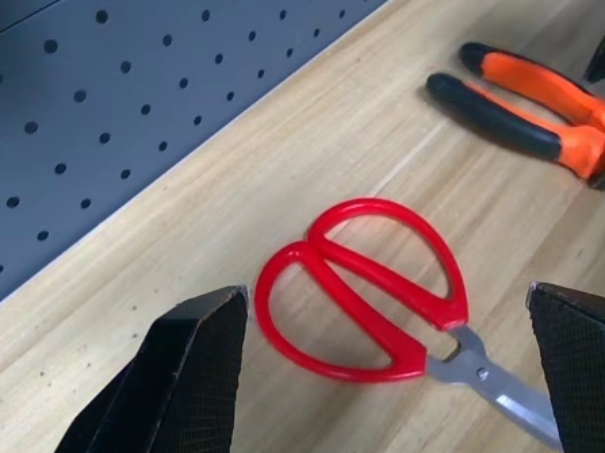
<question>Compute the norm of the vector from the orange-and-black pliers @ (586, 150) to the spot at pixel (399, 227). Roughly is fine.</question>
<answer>Roughly 0.10 m in a straight line.</answer>
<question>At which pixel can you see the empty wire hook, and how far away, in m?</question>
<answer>I don't see the empty wire hook anywhere in the frame.</answer>
